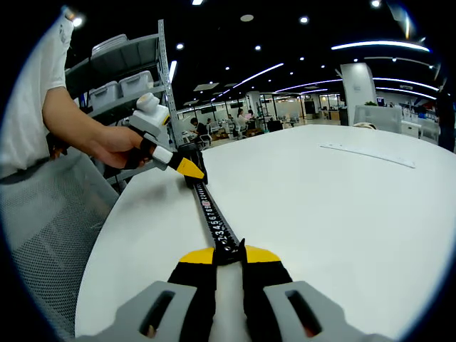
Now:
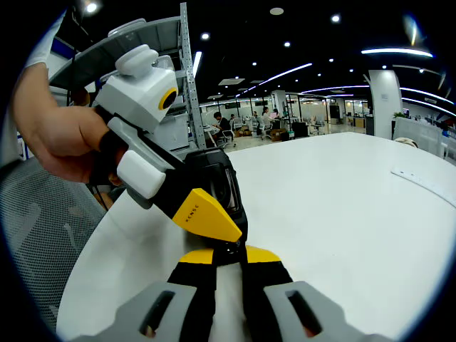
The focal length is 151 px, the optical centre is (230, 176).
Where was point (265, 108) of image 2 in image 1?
[240, 110]
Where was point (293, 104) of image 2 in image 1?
[268, 103]
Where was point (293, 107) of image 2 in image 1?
[267, 107]
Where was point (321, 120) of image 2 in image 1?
[296, 116]
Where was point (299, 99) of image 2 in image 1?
[274, 98]
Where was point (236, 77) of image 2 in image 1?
[211, 82]
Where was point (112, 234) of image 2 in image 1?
[131, 200]
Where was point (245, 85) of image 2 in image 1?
[219, 89]
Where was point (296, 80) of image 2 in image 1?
[269, 80]
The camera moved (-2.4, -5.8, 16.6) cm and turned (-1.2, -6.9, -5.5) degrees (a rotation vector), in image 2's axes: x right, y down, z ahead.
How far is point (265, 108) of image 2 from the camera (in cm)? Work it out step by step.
Same point in image 1: (240, 110)
Lens distortion: too large to triangulate
Depth ~ 500.3 cm
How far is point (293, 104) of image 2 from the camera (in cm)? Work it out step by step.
Same point in image 1: (268, 103)
Lens distortion: too large to triangulate
Depth ~ 505.8 cm
